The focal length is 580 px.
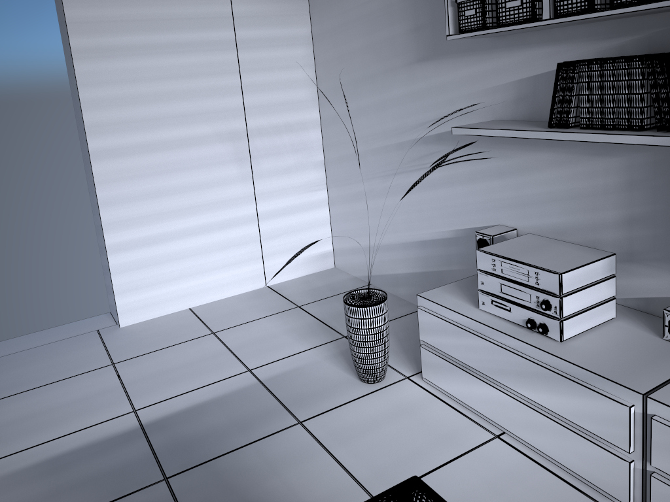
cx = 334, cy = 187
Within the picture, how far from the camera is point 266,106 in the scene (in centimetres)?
419

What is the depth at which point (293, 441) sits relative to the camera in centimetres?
246

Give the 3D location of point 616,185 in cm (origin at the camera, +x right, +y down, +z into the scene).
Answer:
(115, 0, 236)

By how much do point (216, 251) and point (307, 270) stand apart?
770 millimetres

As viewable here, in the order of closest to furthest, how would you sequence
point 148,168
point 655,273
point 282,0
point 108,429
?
point 655,273
point 108,429
point 148,168
point 282,0

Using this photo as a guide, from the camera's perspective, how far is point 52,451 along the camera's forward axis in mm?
2550

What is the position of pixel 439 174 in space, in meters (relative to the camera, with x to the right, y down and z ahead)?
(0.60, -0.07, 3.32)

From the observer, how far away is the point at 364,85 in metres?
3.83

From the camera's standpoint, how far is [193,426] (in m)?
2.64

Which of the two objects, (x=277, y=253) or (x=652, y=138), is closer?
(x=652, y=138)

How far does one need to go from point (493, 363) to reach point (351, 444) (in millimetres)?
679

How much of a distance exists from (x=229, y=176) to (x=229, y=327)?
1.06 meters

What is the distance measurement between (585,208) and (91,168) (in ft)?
9.40

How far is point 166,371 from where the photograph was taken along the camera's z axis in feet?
10.4

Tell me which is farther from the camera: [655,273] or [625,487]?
[655,273]

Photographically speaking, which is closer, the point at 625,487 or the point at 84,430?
the point at 625,487

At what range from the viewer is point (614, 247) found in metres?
2.42

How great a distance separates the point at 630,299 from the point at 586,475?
75cm

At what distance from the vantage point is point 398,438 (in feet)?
7.92

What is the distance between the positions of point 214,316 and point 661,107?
9.69ft

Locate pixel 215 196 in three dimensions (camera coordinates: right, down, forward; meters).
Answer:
(-0.84, 0.07, 4.07)

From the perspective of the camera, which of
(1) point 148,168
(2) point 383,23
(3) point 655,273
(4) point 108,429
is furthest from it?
(1) point 148,168

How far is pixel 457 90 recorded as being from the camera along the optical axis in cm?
307
